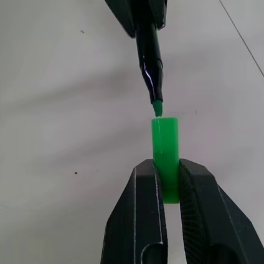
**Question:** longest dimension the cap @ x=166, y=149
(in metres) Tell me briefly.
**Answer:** 0.034 m.

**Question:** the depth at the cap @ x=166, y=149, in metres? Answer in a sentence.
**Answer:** I'd say 0.095 m.

